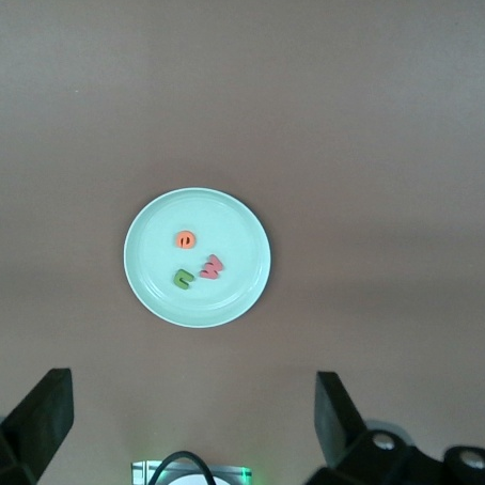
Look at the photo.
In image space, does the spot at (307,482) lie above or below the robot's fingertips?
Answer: Below.
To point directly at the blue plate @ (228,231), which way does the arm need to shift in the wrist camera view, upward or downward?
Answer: Up.
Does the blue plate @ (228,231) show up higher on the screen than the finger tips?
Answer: Yes.
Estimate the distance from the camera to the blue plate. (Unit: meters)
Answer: 0.565 m.
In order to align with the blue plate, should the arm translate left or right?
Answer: Right.
